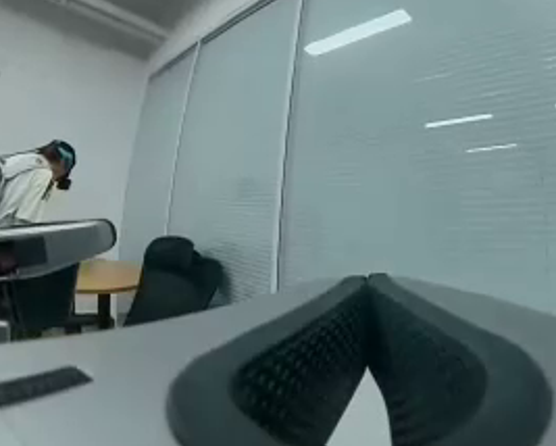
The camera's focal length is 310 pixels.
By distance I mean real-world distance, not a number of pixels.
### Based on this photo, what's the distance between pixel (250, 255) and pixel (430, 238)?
Around 0.79 metres.

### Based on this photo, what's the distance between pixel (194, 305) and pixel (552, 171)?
Around 1.42 metres.

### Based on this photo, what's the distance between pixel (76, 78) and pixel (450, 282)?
Around 3.21 metres.

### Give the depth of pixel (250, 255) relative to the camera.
Close to 1.40 metres.

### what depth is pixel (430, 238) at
The camera is 0.81 metres from pixel (430, 238).

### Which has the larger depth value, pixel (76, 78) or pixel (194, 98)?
It would be pixel (76, 78).

